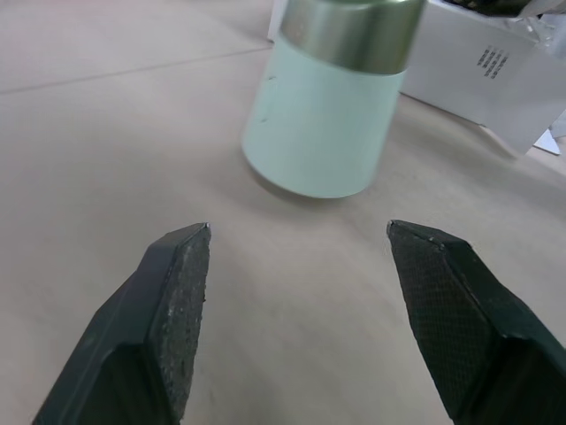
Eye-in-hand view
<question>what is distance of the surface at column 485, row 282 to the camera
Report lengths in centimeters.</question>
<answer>6.6 cm</answer>
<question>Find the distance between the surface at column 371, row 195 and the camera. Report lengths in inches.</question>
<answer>8.9 in</answer>
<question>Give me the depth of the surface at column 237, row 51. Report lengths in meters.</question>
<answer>0.335 m</answer>
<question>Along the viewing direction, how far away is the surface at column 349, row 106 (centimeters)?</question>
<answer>17.6 cm</answer>
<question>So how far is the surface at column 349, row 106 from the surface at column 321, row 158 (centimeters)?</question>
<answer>3.1 cm</answer>
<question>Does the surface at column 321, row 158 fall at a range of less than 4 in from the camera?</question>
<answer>No</answer>
